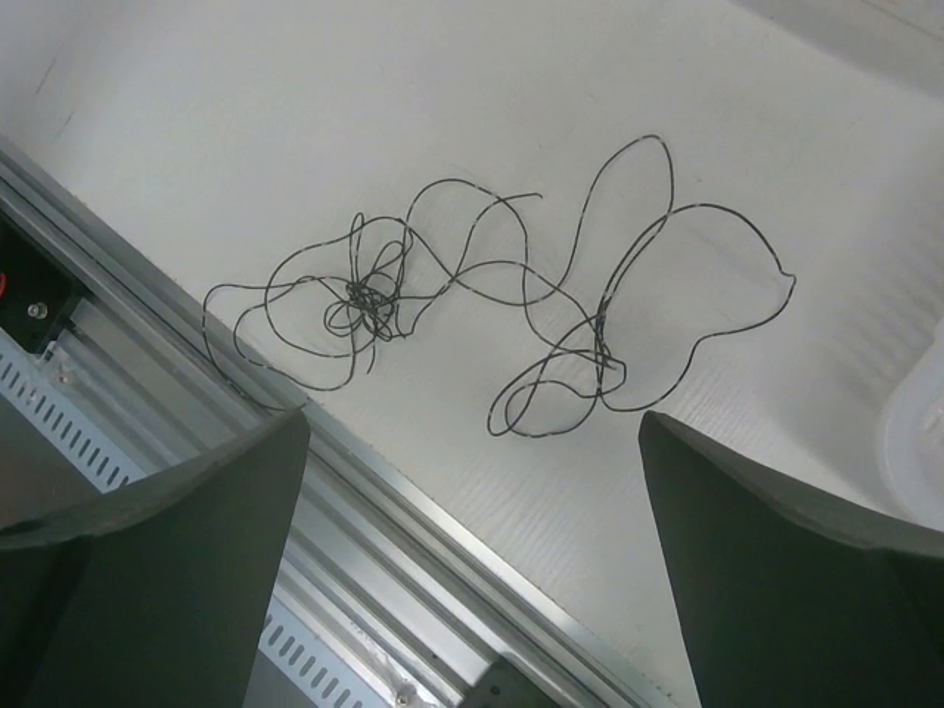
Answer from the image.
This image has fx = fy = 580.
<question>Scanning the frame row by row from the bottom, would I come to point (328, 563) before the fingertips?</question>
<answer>yes</answer>
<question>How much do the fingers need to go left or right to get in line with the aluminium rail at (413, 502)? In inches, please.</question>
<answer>left by 1.5</answer>
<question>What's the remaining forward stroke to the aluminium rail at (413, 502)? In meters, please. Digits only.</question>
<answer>0.089</answer>
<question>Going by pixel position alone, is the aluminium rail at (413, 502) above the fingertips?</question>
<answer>no</answer>
